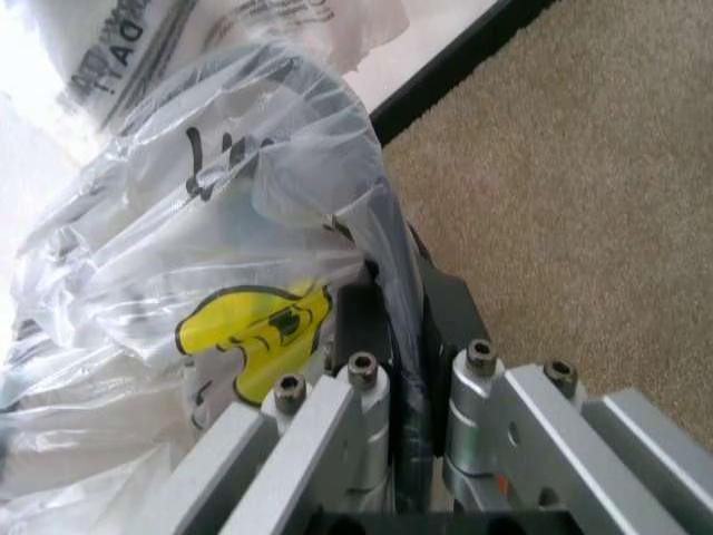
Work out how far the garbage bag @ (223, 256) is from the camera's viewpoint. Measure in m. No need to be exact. Approx. 0.13 metres.
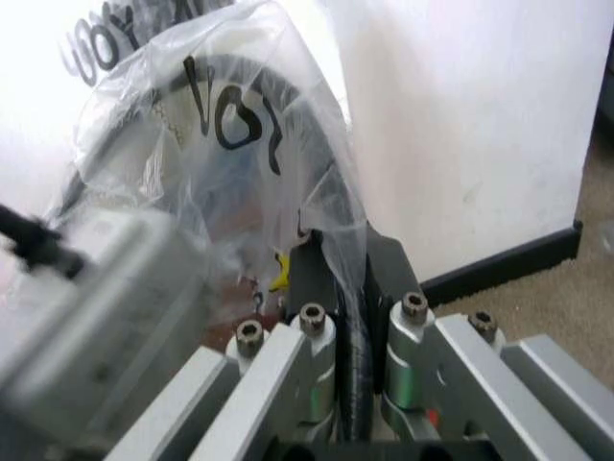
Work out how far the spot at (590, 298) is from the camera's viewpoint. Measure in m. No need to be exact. Approx. 0.46 metres.
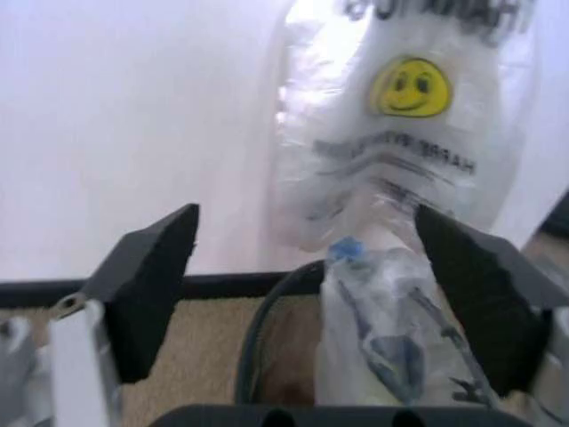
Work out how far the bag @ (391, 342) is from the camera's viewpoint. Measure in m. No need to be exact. Approx. 0.23 metres.
